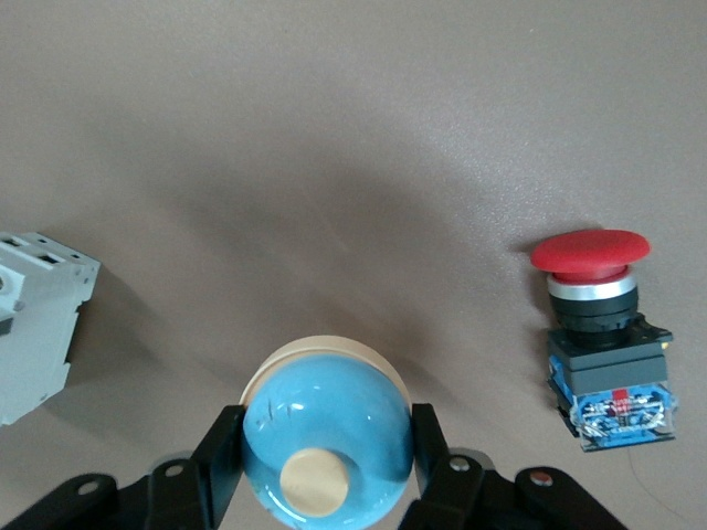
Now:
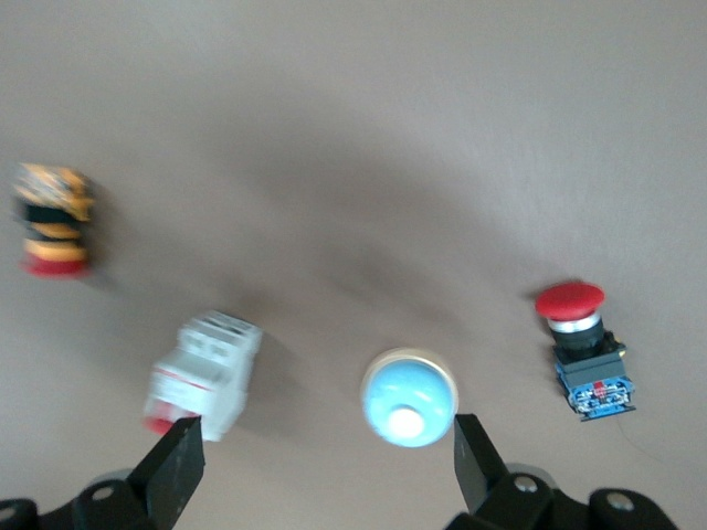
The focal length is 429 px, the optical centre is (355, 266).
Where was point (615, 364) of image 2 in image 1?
[652, 363]
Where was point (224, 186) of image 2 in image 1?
[58, 19]
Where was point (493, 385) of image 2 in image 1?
[450, 385]
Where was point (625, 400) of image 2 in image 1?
[660, 423]
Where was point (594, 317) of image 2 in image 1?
[626, 282]
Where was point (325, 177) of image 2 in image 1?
[222, 22]
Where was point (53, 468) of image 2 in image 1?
out of view
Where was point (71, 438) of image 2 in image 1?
out of view
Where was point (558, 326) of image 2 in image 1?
[566, 290]
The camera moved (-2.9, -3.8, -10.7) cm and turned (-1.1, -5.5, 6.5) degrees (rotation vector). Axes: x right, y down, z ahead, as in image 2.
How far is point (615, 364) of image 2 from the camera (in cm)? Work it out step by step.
In image 1: (652, 363)
Lens distortion: small
Corrected for the turn = (652, 363) rotated by (1.1, 5.5, -6.5) degrees = (726, 322)
Parallax in x = 726 - 615 = 111 px
Pixels from centre = 726 - 355 = 371 px
Depth = (focal length * move right - pixels from centre * move ahead) / parallax = (429 * (-2.9) - 371 * (-10.7)) / 111 = (-1244.1 - (-3969.7)) / 111 = 2725.6 / 111 = 24.6 cm
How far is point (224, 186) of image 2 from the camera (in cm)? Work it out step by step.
In image 1: (58, 19)
Lens distortion: small
Corrected for the turn = (58, 19) rotated by (1.1, 5.5, -6.5) degrees = (88, 55)
Parallax in x = 88 - 224 = -136 px
Pixels from centre = 88 - 355 = -267 px
Depth = (focal length * move right - pixels from centre * move ahead) / parallax = (429 * (-2.9) - (-267) * (-10.7)) / (-136) = (-1244.1 - 2856.9) / (-136) = -4101 / (-136) = 30.2 cm
